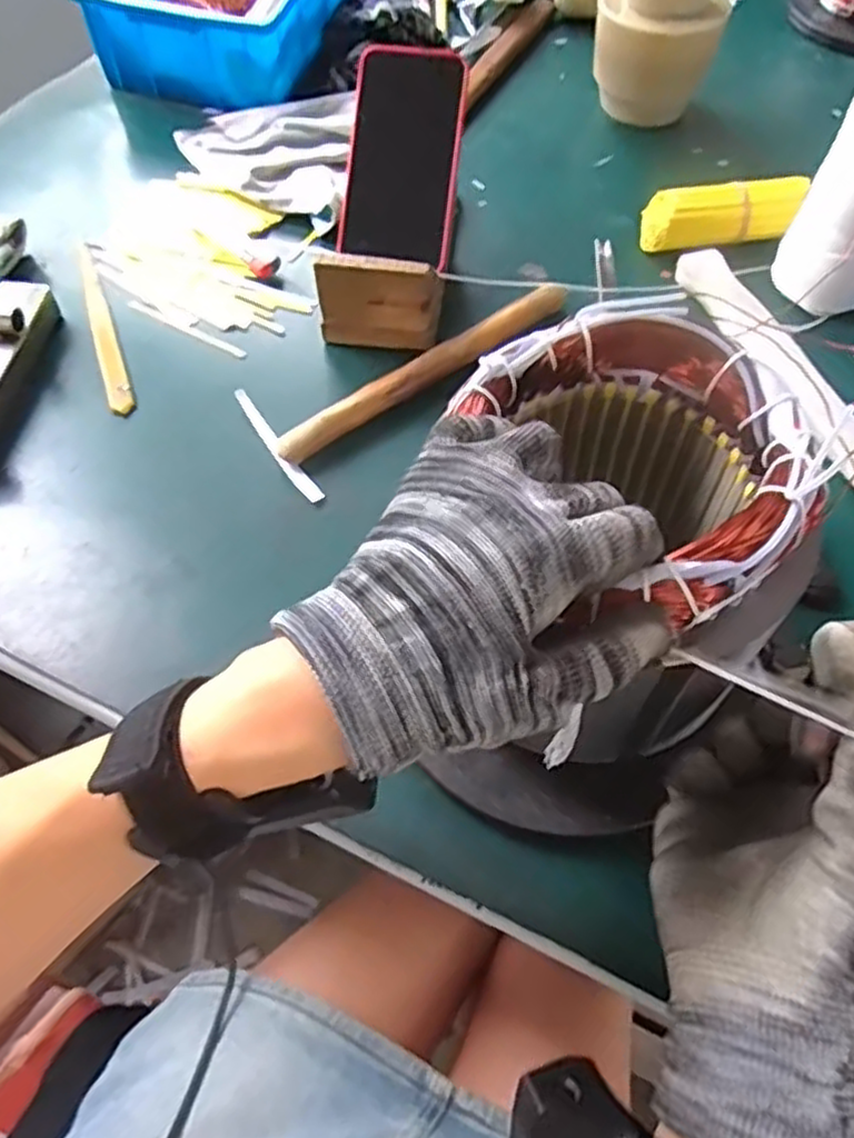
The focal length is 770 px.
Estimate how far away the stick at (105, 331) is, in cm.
57.8
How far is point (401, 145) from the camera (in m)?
0.563
